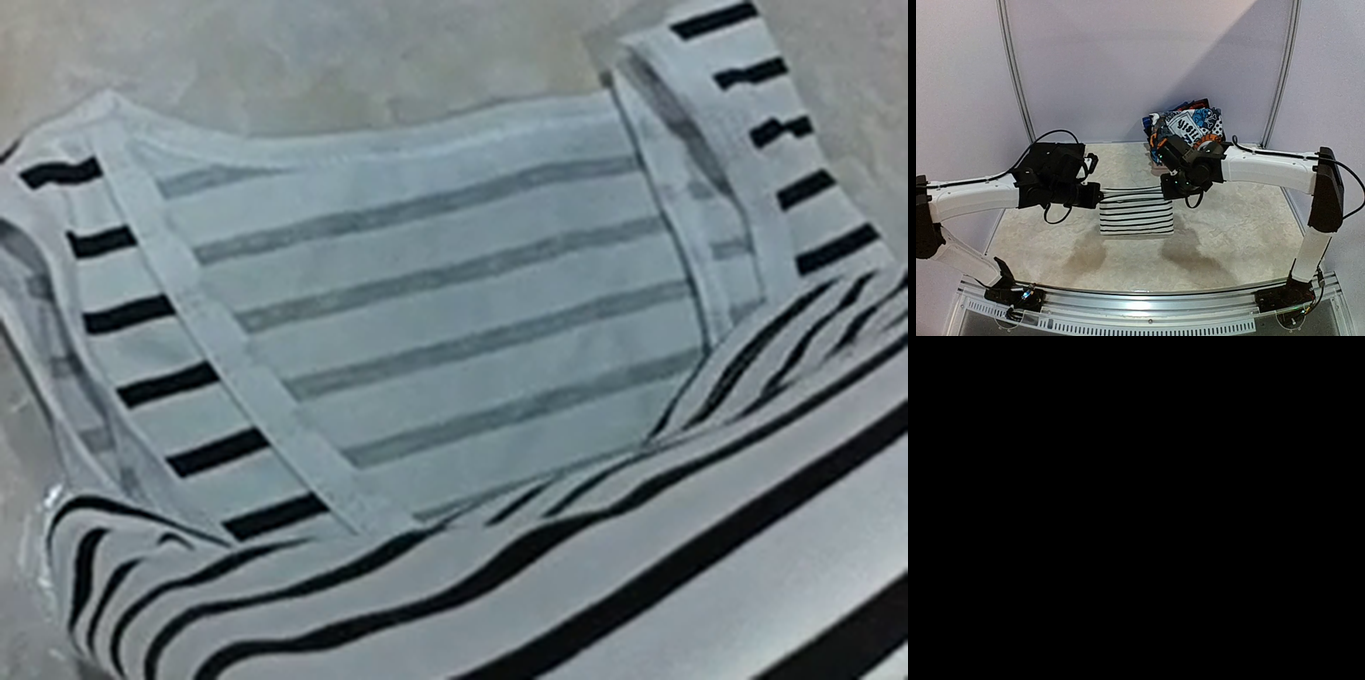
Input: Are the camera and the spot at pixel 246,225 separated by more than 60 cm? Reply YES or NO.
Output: NO.
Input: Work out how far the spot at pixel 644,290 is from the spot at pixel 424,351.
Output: 6.1 cm.
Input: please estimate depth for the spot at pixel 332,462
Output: 25.7 cm.
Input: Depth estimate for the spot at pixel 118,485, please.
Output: 24.3 cm.
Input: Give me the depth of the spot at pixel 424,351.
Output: 27.2 cm.
